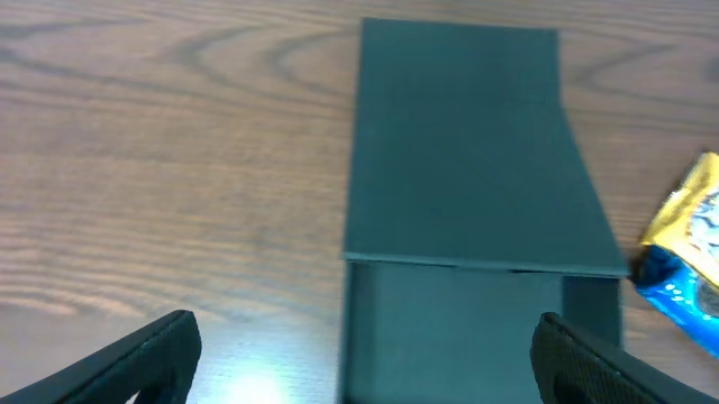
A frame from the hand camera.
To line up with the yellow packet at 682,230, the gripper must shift right.
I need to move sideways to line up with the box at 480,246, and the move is eighty-five millimetres right.
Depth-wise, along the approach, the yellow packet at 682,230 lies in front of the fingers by two hundred two millimetres.
